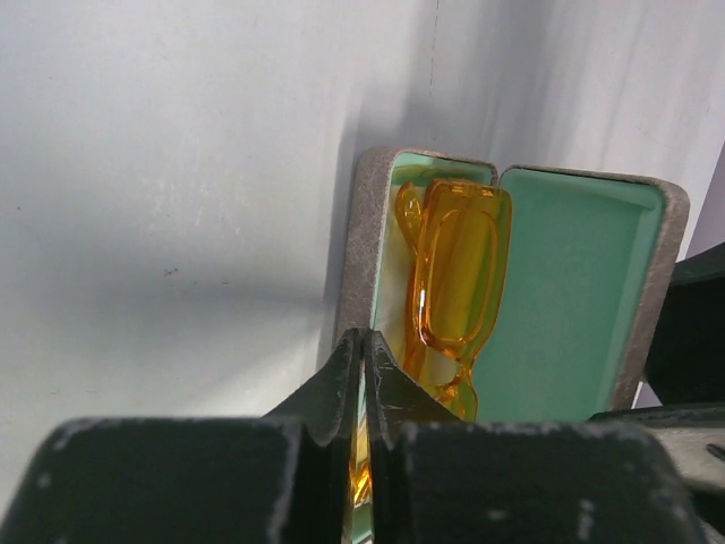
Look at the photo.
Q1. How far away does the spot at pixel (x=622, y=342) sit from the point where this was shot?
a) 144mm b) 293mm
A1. a

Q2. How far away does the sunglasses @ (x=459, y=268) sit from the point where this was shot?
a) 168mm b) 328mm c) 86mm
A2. a

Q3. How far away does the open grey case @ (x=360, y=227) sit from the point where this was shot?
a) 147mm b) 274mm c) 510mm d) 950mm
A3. a

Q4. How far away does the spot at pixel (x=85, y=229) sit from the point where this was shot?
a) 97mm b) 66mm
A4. a

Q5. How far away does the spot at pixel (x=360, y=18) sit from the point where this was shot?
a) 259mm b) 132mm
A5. b

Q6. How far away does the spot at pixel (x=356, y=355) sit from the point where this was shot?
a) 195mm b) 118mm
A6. b

